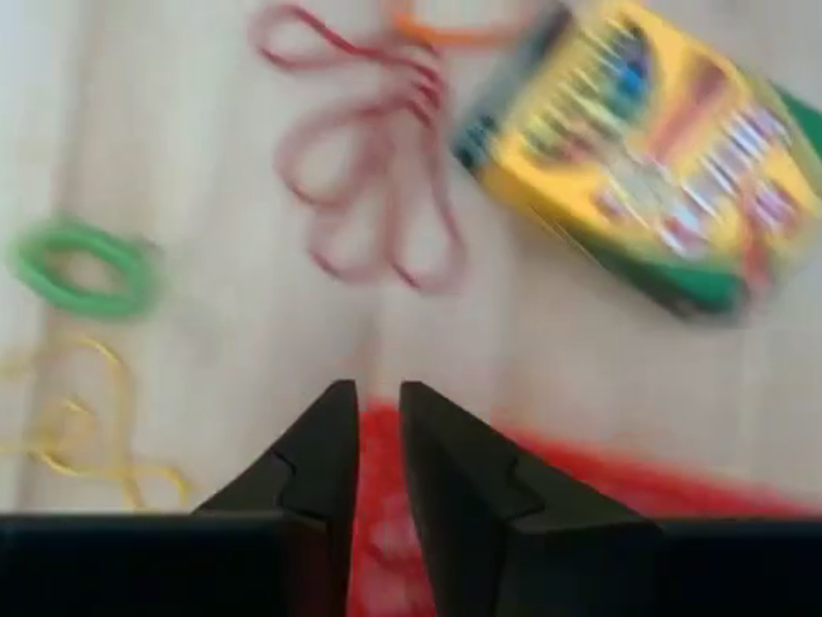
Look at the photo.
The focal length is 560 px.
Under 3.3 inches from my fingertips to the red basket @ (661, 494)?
Nope.
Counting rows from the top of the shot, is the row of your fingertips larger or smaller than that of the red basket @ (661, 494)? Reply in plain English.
The row number is smaller for the fingertips.
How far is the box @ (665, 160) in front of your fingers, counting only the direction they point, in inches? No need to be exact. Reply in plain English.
The remaining forward travel before the fingers are even with the box @ (665, 160) is 3 inches.
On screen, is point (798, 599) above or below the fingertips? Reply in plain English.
Point (798, 599) appears below the fingertips in the image.
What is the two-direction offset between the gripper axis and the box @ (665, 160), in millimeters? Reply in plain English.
Aligning the claw with the box @ (665, 160) in gripper coordinates takes 98 millimeters right and 41 millimeters up.
